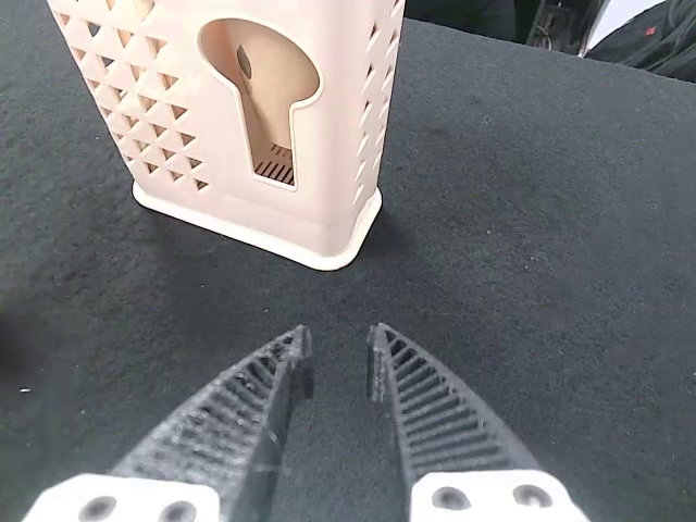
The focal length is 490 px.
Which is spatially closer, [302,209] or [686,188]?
[302,209]

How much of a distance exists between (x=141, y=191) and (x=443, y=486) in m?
0.260

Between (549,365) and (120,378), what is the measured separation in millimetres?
199

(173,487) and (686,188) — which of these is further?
(686,188)

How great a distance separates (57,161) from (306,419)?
214 mm

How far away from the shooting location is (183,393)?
22.3 centimetres

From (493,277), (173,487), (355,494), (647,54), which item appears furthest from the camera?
(647,54)

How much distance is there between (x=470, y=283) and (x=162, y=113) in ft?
0.571

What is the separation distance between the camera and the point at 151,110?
22.7cm

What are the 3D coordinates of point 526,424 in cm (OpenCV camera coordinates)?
(8.2, 7.5, 21.8)

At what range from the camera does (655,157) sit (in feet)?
1.093

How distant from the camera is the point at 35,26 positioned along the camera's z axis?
0.391 m

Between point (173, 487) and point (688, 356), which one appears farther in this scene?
point (688, 356)

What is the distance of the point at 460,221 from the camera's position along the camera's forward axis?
0.290 meters

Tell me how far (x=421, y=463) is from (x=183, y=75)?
178mm

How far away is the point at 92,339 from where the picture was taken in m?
0.234

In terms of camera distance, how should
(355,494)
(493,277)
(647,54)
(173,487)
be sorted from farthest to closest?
(647,54)
(493,277)
(355,494)
(173,487)

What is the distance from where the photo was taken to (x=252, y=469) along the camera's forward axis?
8.8 cm

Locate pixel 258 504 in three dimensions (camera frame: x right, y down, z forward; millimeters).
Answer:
(-15, 46, 91)

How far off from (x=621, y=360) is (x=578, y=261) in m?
0.060

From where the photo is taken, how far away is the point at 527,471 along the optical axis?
0.083 m

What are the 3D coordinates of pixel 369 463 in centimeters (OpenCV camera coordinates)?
(1.2, 8.9, 20.9)

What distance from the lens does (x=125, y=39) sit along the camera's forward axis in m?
0.201
